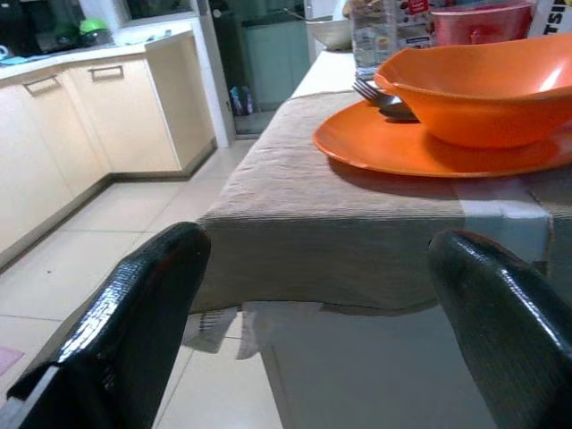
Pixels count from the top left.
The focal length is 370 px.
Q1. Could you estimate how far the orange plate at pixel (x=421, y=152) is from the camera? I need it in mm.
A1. Relative to the camera, the orange plate at pixel (x=421, y=152) sits at a depth of 294 mm.

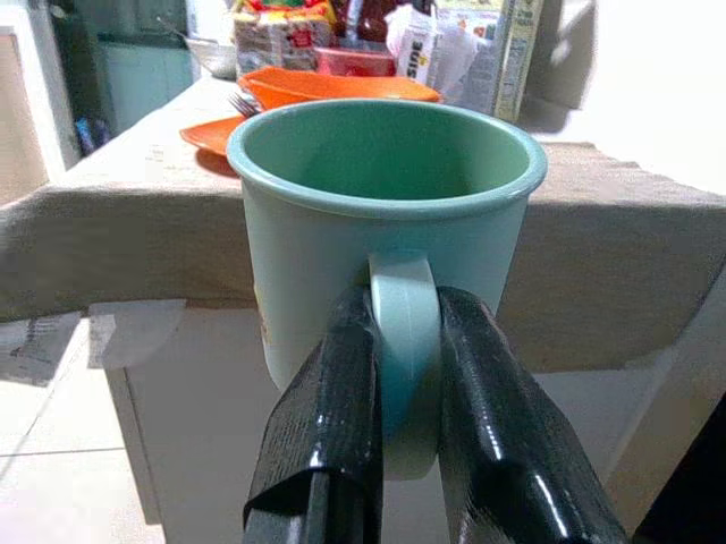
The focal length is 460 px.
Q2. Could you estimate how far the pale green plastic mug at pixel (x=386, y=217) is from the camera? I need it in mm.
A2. Relative to the camera, the pale green plastic mug at pixel (x=386, y=217) sits at a depth of 88 mm.

